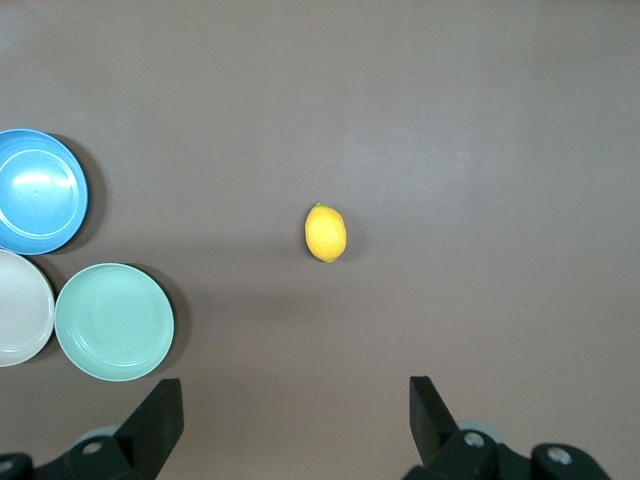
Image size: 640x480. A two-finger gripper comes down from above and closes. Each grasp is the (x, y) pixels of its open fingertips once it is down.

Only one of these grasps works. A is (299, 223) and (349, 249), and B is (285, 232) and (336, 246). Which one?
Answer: A

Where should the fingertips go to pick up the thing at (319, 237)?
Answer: [[299, 222], [352, 244]]

